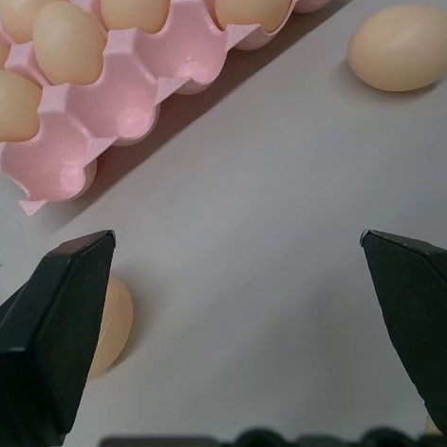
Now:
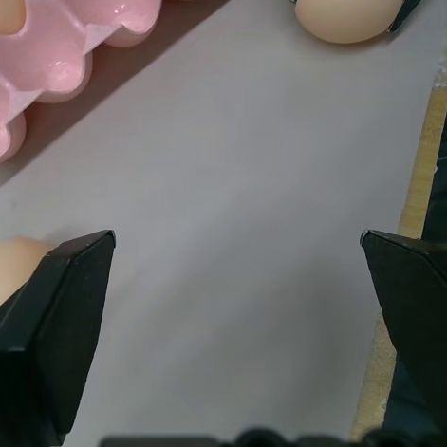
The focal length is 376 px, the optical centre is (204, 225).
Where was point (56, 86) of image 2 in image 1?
[126, 130]
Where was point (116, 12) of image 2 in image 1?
[182, 62]
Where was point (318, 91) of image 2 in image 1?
[375, 138]
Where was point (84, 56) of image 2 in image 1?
[155, 106]
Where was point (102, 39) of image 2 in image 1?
[172, 91]
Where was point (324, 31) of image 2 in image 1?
[382, 81]
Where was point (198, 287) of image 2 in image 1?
[256, 326]
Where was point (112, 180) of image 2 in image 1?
[174, 219]
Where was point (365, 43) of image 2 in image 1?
[423, 91]
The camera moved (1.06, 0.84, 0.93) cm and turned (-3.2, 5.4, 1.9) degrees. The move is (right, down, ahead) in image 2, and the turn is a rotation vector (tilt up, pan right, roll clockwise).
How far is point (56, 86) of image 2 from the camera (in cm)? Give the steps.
Match in image 1: (126, 130)
Lens distortion: small
Corrected for the turn = (126, 130) rotated by (3.2, -5.4, -1.9) degrees = (83, 108)
Parallax in x = 83 - 56 = 27 px
Pixels from centre = 83 - 204 = -121 px
Depth = (focal length * move right - pixels from centre * move ahead) / parallax = (376 * 1.06 - (-121) * 0.93) / 27 = (398.56 - (-112.53)) / 27 = 511.09 / 27 = 18.9 cm
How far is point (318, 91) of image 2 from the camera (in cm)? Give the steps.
Match in image 1: (375, 138)
Lens distortion: small
Corrected for the turn = (375, 138) rotated by (3.2, -5.4, -1.9) degrees = (333, 114)
Parallax in y = 114 - 91 = 23 px
Pixels from centre = 114 - 225 = -111 px
Depth = (focal length * move down - pixels from centre * move ahead) / parallax = (376 * 0.84 - (-111) * 0.93) / 23 = (315.84 - (-103.23)) / 23 = 419.07 / 23 = 18.2 cm
